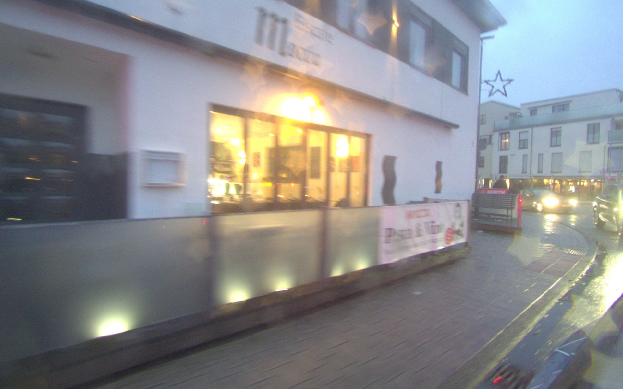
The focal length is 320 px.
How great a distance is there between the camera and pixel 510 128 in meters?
45.3

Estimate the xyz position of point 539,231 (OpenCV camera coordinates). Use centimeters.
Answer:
(704, 119, 977)

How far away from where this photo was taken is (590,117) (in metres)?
37.5

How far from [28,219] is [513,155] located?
52.1 meters

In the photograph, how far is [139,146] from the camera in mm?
4453

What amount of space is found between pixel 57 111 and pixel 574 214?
21125 millimetres

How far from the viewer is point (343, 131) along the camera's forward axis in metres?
7.34

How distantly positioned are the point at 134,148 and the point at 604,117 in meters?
48.8

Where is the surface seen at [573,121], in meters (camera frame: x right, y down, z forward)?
(32.22, -8.05, 38.99)

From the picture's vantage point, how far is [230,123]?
371 inches

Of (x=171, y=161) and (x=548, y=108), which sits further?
(x=548, y=108)

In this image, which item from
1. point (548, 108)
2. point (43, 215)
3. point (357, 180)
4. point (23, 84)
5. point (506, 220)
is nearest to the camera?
point (23, 84)

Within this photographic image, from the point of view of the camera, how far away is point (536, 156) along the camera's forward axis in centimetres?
4247

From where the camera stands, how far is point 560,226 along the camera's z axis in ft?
35.2

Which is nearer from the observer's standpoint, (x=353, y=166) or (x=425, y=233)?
(x=425, y=233)

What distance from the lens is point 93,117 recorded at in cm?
495

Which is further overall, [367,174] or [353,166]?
[353,166]

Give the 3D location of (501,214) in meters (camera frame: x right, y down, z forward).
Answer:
(7.01, 0.81, 11.63)

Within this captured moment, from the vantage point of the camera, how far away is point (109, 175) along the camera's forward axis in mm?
4989

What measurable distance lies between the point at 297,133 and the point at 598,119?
43.0 metres

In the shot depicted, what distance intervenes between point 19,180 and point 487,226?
11.3 m

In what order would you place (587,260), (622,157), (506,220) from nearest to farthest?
(587,260) → (506,220) → (622,157)

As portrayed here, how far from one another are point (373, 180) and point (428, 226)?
2.83 meters
